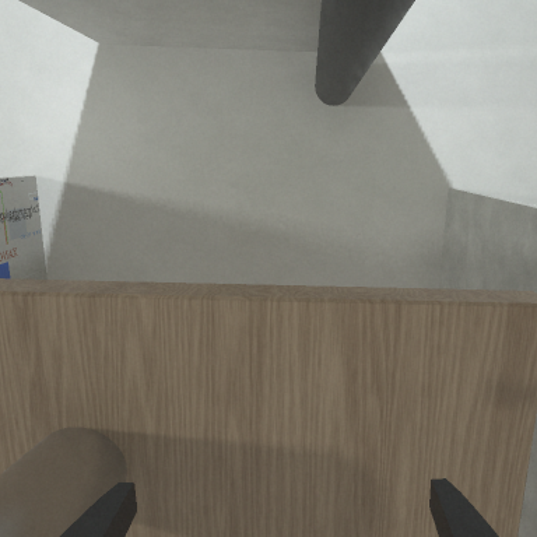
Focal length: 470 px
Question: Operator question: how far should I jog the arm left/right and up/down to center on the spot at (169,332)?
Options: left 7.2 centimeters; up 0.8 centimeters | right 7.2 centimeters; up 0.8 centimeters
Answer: left 7.2 centimeters; up 0.8 centimeters

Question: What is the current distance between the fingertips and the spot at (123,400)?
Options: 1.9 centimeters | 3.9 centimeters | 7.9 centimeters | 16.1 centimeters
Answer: 16.1 centimeters

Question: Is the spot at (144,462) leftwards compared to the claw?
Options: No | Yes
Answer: Yes

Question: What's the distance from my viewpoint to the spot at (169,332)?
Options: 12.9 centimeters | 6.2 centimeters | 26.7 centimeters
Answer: 26.7 centimeters

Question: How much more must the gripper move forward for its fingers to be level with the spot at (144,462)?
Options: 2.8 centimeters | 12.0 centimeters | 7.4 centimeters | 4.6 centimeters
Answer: 12.0 centimeters

